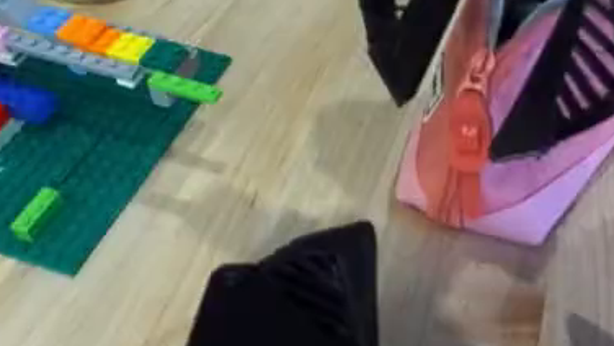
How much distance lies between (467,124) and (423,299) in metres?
0.082

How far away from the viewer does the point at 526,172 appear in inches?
9.62

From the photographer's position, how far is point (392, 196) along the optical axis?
29.7cm

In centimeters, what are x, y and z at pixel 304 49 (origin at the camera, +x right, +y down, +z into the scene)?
(-0.1, -7.6, 37.5)

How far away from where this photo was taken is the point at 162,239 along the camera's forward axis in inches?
11.12

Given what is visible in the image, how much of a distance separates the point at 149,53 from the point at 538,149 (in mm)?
173

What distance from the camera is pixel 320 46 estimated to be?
377 millimetres

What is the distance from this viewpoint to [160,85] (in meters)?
0.271

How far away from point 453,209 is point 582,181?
65mm

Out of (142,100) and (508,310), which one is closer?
(508,310)

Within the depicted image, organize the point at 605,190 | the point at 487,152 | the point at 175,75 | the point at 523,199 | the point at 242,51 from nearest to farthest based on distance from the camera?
the point at 487,152 < the point at 523,199 < the point at 175,75 < the point at 605,190 < the point at 242,51

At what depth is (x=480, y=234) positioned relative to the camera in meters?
0.279

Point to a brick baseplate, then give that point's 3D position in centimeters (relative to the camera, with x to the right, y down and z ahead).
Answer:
(18,144), at (-14.3, -1.4, 31.8)

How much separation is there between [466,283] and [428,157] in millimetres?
61

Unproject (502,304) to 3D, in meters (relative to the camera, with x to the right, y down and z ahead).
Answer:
(0.087, 0.058, 0.254)

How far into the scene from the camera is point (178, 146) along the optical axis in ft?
1.057

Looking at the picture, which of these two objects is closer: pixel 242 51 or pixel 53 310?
pixel 53 310

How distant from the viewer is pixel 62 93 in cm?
34.1
